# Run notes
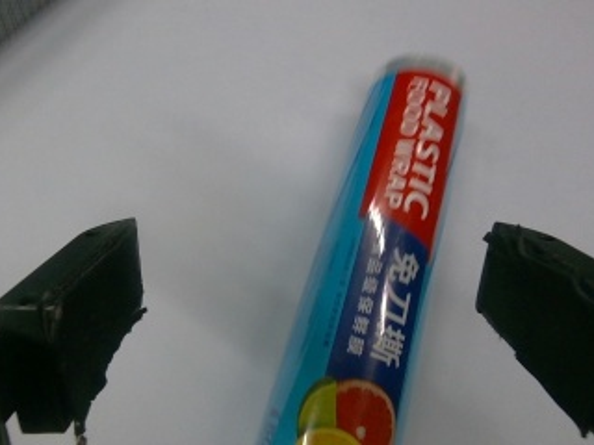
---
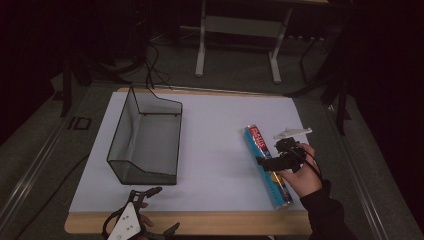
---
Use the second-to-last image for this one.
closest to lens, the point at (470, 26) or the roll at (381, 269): The roll at (381, 269)
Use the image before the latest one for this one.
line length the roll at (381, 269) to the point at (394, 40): 21.2 centimetres
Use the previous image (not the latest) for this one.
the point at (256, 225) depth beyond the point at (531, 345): 16.8 centimetres
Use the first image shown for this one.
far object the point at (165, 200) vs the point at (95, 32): The point at (95, 32)
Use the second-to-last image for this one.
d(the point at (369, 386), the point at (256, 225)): 11.9 centimetres
